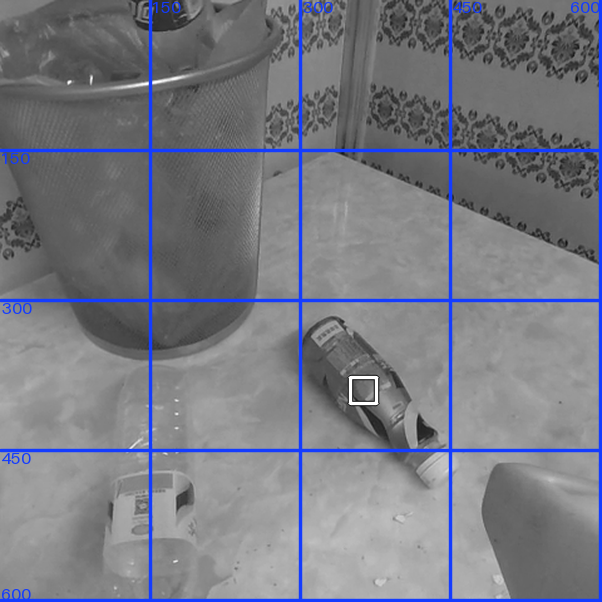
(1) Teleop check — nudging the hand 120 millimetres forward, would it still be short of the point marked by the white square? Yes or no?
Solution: Yes.
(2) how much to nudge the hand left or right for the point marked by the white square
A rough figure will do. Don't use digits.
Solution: One hundred four millimetres to the right.
